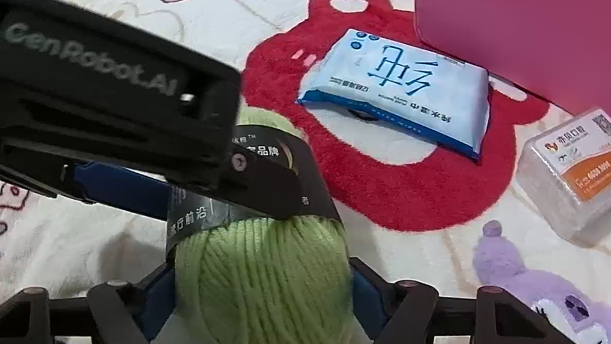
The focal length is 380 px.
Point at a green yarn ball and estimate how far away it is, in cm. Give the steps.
Pixel: (265, 289)
Edges: (177, 299), (350, 289)
Size in pixels = √((350 - 177)² + (299 - 289)²) = 173 px
Physical size ≈ 6.0 cm
Depth = focal length × physical size / size in pixels = 380 × 6.0 / 173 = 13.2 cm
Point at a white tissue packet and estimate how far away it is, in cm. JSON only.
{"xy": [431, 93], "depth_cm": 22.6}
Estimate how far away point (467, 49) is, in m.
0.25
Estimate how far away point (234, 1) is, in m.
0.39
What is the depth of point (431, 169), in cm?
21.2
